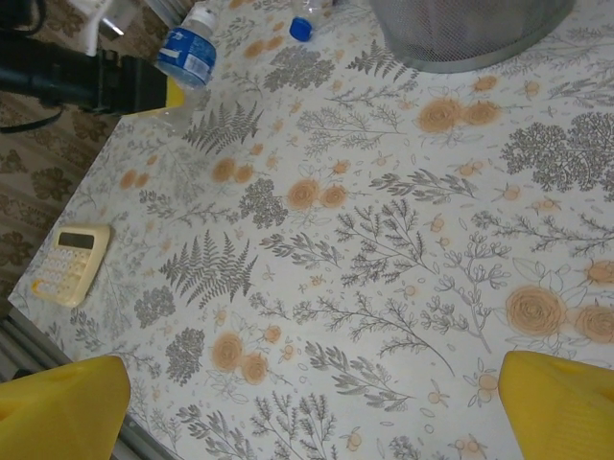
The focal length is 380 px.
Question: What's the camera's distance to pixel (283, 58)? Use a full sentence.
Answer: From where the picture was taken, pixel (283, 58) is about 57.2 centimetres away.

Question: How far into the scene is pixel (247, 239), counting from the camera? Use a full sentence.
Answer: The distance between the lens and pixel (247, 239) is 45.1 centimetres.

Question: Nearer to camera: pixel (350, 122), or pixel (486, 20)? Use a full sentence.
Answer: Of pixel (350, 122) and pixel (486, 20), nearest the camera position is pixel (486, 20).

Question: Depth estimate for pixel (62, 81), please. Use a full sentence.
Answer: By my estimate, pixel (62, 81) is 36.9 centimetres from the camera.

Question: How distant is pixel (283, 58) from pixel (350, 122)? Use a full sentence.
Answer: The Euclidean distance from pixel (350, 122) to pixel (283, 58) measures 19.8 centimetres.

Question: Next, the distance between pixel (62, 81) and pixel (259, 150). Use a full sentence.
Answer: Pixel (62, 81) and pixel (259, 150) sit about 23.0 centimetres from each other.

